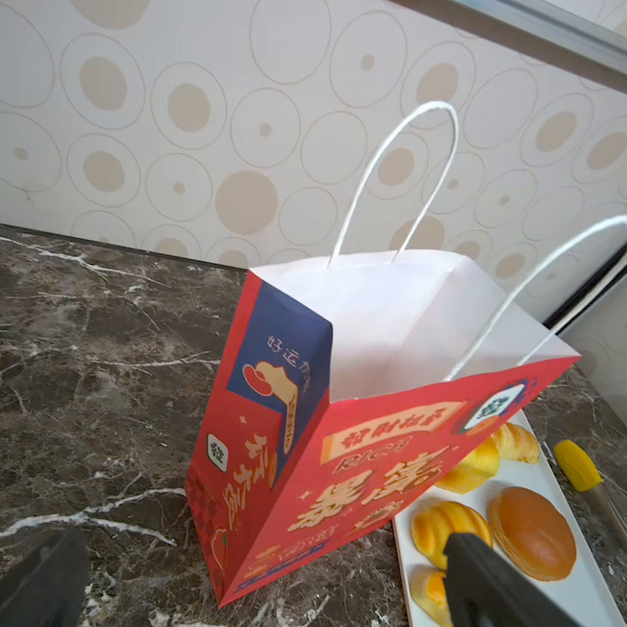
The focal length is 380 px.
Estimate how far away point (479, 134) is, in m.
0.586
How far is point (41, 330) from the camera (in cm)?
46.7
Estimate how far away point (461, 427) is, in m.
0.264
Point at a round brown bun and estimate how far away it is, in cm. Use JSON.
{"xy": [532, 533], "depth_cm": 42.4}
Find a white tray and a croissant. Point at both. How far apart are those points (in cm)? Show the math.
White tray: pixel (580, 594), depth ≈ 43.8 cm
Croissant: pixel (449, 516), depth ≈ 40.8 cm
Offset across the image ≈ 19.4 cm
Depth offset = 43.8 - 40.8 = 3.0 cm
Straight-line distance = √(offset across the image² + depth offset²) = √(19.4² + 3.0²) = 19.6 cm
